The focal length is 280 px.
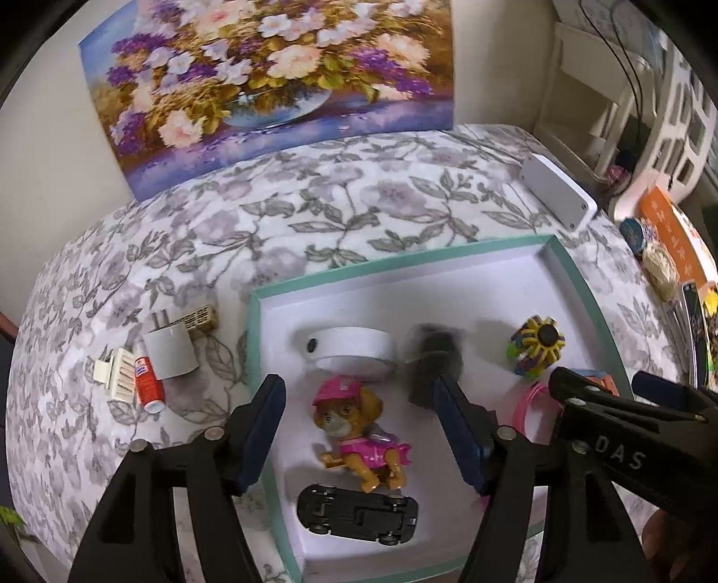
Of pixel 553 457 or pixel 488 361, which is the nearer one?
pixel 553 457

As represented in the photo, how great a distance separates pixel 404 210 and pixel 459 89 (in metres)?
0.345

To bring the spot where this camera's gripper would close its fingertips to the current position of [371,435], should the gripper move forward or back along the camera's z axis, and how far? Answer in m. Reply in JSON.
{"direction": "forward", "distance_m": 0.025}

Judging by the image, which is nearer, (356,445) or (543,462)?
(543,462)

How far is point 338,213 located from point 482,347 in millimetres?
200

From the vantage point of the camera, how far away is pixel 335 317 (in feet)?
0.743

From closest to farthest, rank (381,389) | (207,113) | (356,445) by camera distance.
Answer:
1. (356,445)
2. (381,389)
3. (207,113)

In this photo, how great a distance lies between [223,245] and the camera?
0.907 ft

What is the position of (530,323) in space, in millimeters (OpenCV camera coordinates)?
(123, 11, 170)

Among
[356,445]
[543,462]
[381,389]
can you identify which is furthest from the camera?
[381,389]

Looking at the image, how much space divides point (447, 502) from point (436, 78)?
20.49 inches

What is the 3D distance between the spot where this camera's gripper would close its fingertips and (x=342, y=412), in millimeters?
41

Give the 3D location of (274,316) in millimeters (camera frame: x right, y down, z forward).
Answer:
(-72, 7, 230)

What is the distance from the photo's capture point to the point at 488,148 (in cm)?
35.1

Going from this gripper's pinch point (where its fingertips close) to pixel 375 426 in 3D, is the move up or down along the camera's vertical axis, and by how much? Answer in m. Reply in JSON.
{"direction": "down", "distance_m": 0.043}

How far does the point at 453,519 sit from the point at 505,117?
26.19 inches

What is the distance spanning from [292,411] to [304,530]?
0.308 feet

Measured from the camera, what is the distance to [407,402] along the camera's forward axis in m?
0.189

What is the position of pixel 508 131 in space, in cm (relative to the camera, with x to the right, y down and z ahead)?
(28.8, -34.0, 39.0)

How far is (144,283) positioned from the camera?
0.270m

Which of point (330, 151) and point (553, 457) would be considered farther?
point (330, 151)

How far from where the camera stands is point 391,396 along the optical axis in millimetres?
193

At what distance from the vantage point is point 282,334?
0.729 feet

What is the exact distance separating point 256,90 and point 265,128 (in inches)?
2.64

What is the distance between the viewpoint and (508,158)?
339mm

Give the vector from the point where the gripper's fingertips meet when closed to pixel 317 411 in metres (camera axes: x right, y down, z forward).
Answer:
(-0.025, 0.030, 0.033)

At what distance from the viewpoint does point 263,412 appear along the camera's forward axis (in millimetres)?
86
